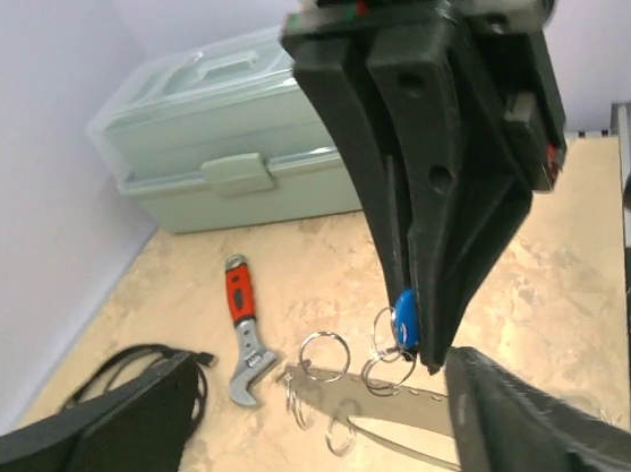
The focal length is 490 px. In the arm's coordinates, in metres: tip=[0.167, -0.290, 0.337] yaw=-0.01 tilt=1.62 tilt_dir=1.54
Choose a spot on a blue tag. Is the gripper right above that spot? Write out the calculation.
Blue tag: pixel (404, 308)
Where the gripper would land: below the image
Error right in the image ≈ 0.022 m
Error up in the image ≈ 0.029 m
Image right, in the arm's axes = (cos(yaw), sin(yaw)) = (cos(-0.01), sin(-0.01)) = (1.000, -0.010)
Image up, in the arm's axes = (-sin(yaw), cos(yaw)) = (0.010, 1.000)
Move = error right × image right + error up × image up = 0.022 × (1.000, -0.010) + 0.029 × (0.010, 1.000) = (0.022, 0.029) m
Goal = tip + move = (0.167, -0.290) + (0.022, 0.029) = (0.189, -0.261) m
Length of the move = √(0.022² + 0.029²) = 0.036 m
Lined up (within 0.02 m)? 0.036 ≥ 0.02, so no
